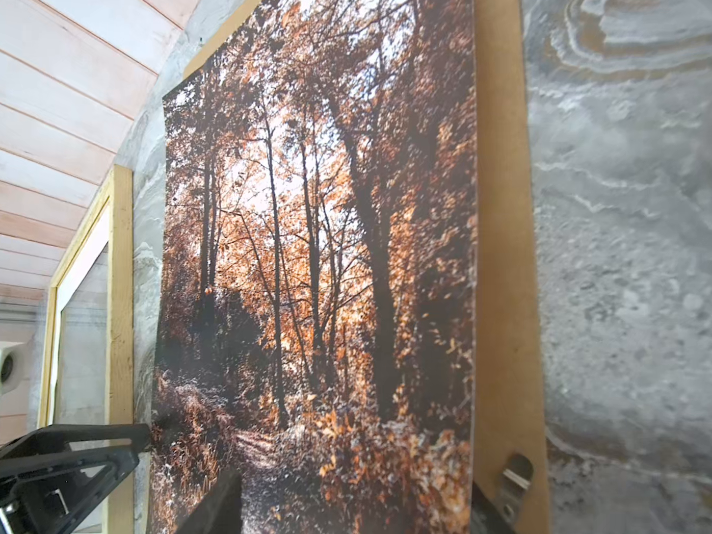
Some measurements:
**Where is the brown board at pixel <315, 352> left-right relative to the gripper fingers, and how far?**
left 11 mm

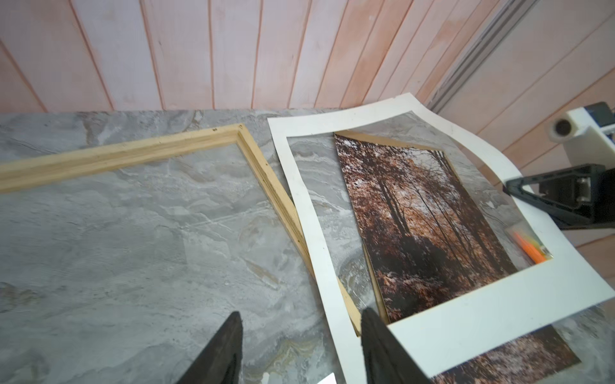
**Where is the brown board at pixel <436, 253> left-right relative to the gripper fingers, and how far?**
right 223 mm

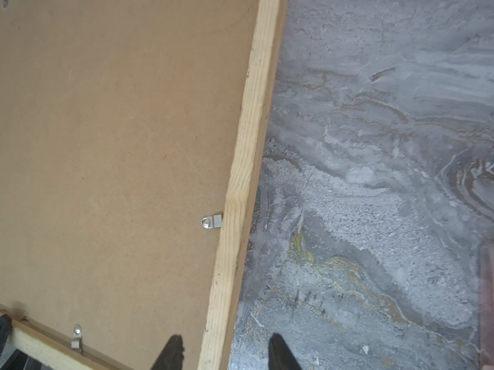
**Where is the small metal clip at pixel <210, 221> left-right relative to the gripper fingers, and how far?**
left 8 mm

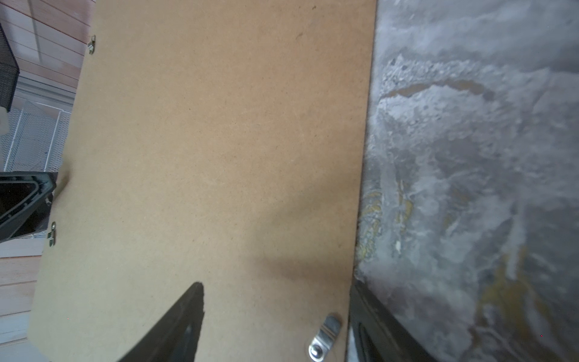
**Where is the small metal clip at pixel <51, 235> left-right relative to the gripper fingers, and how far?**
left 330 mm

